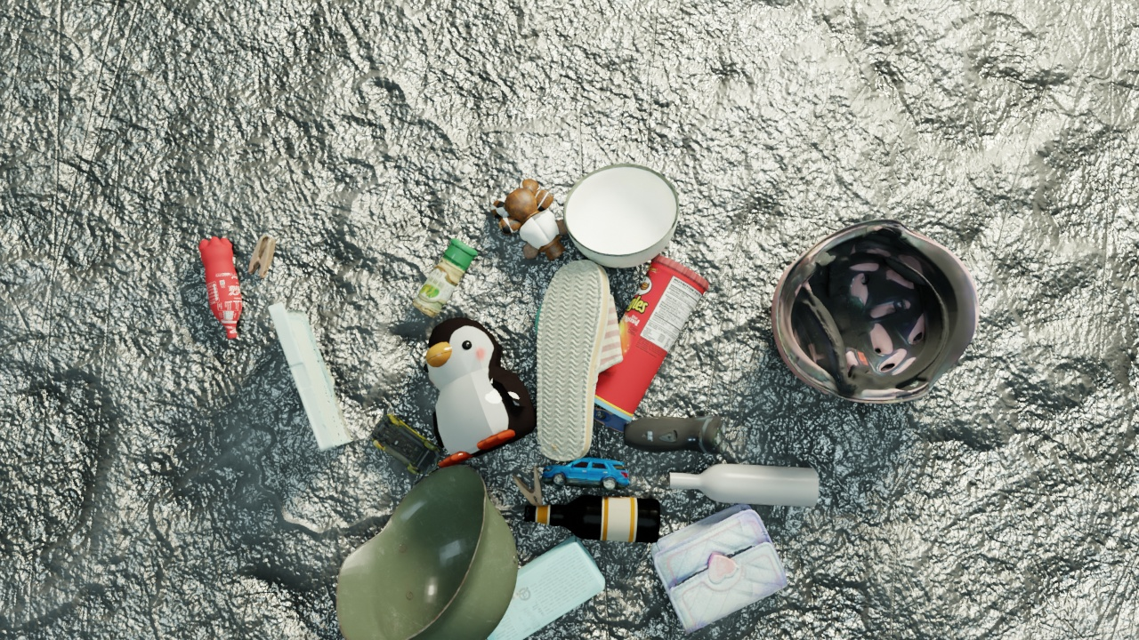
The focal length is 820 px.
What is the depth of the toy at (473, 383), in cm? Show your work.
Edge pixels: (464, 317), (483, 454)
Actual size ≈ 18.6 cm
Apparent size = sqrt((483 - 464)^2 + (454 - 317)^2) = 138 px
Depth = focal length * actual size / apparent size = 820 * 18.6 / 138 = 110.5 cm
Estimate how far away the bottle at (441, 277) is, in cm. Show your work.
Edge pixels: (464, 243), (422, 312)
Actual size ≈ 11.3 cm
Apparent size = sqrt((464 - 422)^2 + (312 - 243)^2) = 81 px
Depth = focal length * actual size / apparent size = 820 * 11.3 / 81 = 114.4 cm
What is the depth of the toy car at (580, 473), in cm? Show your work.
Edge pixels: (542, 468), (629, 476)
Actual size ≈ 12.0 cm
Apparent size = sqrt((629 - 542)^2 + (476 - 468)^2) = 87 px
Depth = focal length * actual size / apparent size = 820 * 12.0 / 87 = 113.1 cm
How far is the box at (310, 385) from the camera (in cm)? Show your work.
Edge pixels: (282, 304), (336, 446)
Actual size ≈ 20.1 cm
Apparent size = sqrt((336 - 282)^2 + (446 - 304)^2) = 152 px
Depth = focal length * actual size / apparent size = 820 * 20.1 / 152 = 108.4 cm
